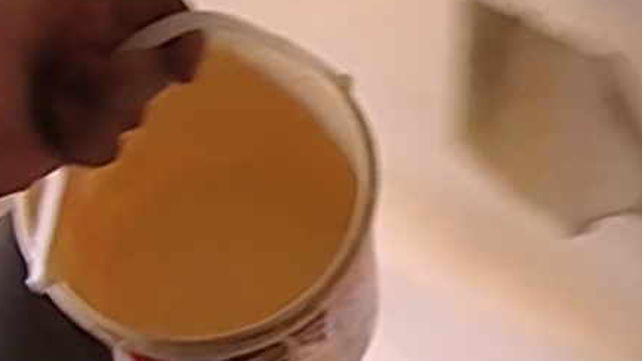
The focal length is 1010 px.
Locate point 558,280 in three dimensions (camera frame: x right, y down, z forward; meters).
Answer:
(0.281, 0.118, 1.193)

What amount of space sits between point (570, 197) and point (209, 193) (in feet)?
1.018

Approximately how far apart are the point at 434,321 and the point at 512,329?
0.326 ft

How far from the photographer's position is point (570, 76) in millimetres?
357

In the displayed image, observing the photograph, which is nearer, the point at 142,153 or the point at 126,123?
the point at 126,123

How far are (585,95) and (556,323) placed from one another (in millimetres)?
874

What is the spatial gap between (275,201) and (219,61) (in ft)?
0.339

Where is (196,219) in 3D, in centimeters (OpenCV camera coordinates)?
(-8.0, 2.5, 64.3)

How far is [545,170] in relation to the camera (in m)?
0.383

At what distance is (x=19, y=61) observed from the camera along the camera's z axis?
37.4cm

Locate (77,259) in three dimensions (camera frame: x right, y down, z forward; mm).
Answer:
(-150, 49, 620)

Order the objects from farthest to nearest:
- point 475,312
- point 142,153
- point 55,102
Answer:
point 475,312 > point 142,153 > point 55,102

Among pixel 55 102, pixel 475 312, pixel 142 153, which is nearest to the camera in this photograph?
pixel 55 102

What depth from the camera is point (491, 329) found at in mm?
1222

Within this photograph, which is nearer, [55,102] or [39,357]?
[55,102]

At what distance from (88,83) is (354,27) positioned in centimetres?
37.5

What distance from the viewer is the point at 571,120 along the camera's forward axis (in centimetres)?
36.2

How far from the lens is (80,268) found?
0.623 m

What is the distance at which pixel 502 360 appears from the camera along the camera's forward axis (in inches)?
47.54

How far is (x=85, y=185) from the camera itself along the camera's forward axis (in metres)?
0.605

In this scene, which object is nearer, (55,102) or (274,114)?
(55,102)

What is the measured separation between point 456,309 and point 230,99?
0.696 m

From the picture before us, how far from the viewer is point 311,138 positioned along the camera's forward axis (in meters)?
0.648
